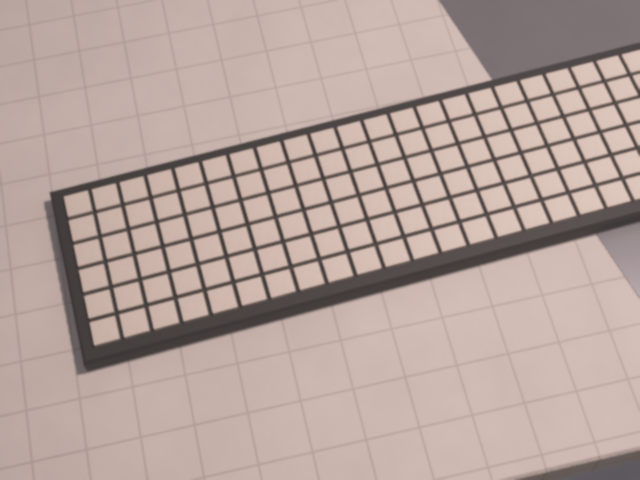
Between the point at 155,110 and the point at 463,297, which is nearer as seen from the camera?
the point at 463,297

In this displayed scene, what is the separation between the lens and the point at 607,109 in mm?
757

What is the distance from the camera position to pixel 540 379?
0.688m

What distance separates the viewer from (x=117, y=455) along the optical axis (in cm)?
67.2

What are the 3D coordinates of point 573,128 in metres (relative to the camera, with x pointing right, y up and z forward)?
(0.172, 0.076, 0.751)

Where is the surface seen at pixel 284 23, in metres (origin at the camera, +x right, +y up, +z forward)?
(-0.026, 0.161, 0.821)

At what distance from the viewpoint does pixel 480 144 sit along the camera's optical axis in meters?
0.747

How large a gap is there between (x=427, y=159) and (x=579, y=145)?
10.3cm

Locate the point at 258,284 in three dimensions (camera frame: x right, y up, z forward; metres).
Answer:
(-0.039, -0.028, 0.703)

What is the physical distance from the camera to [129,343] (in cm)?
69.0

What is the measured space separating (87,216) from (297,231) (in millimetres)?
140

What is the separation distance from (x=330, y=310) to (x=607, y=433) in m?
0.188

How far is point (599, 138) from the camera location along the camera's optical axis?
74.7 cm

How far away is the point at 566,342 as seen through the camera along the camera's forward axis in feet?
2.292

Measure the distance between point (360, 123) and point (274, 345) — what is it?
0.552ft

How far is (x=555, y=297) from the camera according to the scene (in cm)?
71.3

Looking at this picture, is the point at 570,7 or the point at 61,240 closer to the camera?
the point at 61,240

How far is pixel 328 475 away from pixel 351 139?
22.8 cm

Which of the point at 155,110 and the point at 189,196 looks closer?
the point at 189,196

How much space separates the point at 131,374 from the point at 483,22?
0.363m

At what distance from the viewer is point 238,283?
27.71 inches
